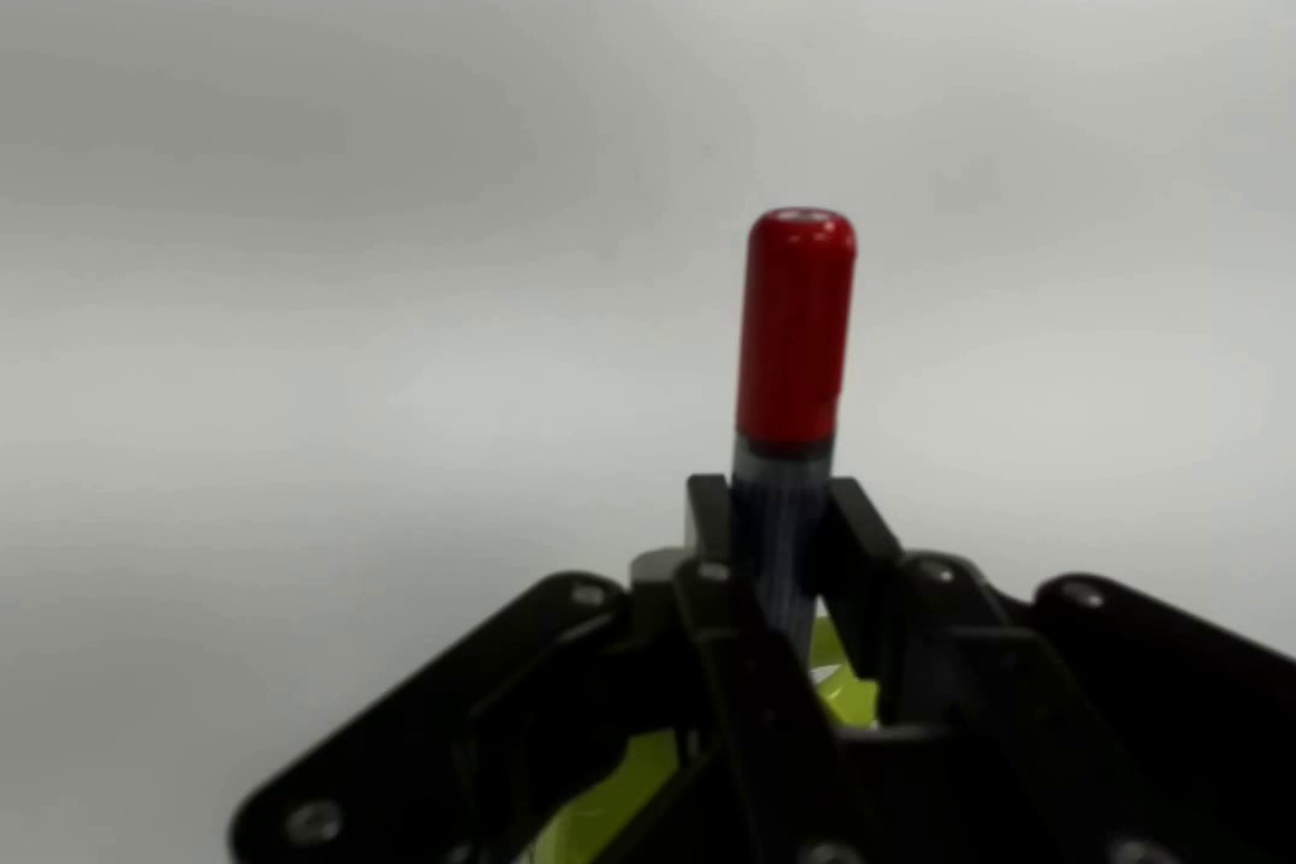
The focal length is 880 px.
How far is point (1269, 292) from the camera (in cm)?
42.1
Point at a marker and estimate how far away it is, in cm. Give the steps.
Pixel: (799, 238)
Opposite edges: (736, 427), (833, 437)
Span in the image = sqrt((833 - 736)^2 + (437 - 427)^2) = 98 px
True span: about 1.6 cm
Depth = focal length * true span / span in the image = 880 * 1.6 / 98 = 14.4 cm
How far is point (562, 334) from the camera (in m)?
0.308
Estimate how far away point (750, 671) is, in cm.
9.7
